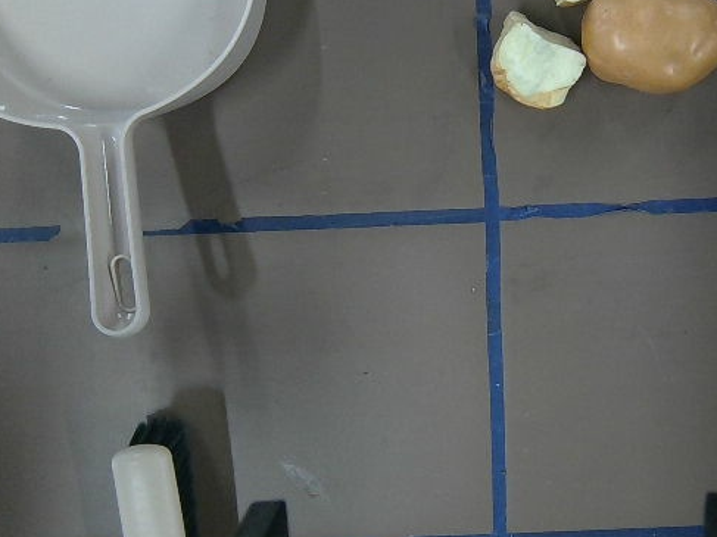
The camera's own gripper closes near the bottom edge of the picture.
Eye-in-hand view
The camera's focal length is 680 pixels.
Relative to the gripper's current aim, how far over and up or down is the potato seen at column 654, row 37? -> Right by 0.120 m / up by 0.170 m
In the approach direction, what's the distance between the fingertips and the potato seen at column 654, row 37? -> About 0.286 m
